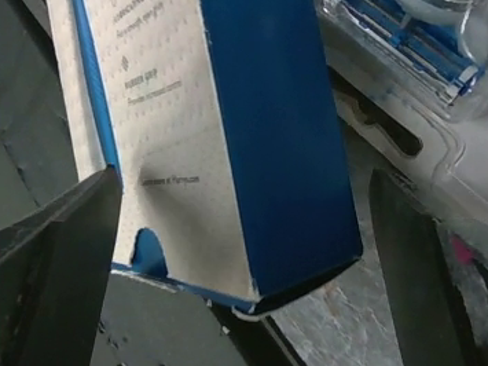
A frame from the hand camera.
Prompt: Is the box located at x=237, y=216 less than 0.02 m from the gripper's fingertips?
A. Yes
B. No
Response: B

